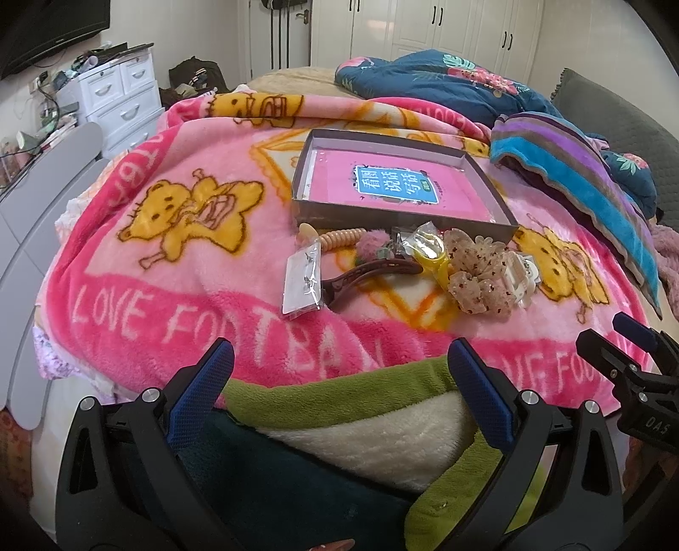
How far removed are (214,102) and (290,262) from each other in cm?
45.5

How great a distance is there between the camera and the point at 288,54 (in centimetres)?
228.8

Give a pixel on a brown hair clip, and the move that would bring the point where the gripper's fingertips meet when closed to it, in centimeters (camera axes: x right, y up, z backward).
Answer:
[369, 274], offset (2.8, 3.2, -10.9)

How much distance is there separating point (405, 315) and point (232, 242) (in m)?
0.197

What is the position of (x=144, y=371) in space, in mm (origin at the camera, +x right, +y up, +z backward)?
(-177, -92, -175)

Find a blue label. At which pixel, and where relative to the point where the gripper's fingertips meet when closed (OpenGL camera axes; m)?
(397, 191), offset (0.086, 0.152, -0.238)

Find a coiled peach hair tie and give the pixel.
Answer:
(342, 237)

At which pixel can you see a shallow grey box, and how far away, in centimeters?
(488,187), 37.4 centimeters

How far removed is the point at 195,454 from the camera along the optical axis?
140 mm

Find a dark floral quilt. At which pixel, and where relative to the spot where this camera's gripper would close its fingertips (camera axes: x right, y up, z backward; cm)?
(446, 81), offset (30.6, 57.6, -42.4)

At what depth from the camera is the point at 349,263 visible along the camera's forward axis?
0.273 meters

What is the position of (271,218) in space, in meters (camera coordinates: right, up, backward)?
(-0.085, 0.065, -0.316)

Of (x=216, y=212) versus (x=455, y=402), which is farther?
(x=216, y=212)

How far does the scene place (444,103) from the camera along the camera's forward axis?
55.9cm

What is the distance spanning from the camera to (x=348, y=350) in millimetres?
200

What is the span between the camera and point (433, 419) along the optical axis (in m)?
0.156

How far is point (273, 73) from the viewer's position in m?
1.094

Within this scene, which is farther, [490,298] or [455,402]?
[490,298]

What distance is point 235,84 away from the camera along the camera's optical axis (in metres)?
2.458

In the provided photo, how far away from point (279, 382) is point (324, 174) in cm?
31.0

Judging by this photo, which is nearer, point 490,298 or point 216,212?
point 490,298

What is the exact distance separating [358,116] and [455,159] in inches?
9.14
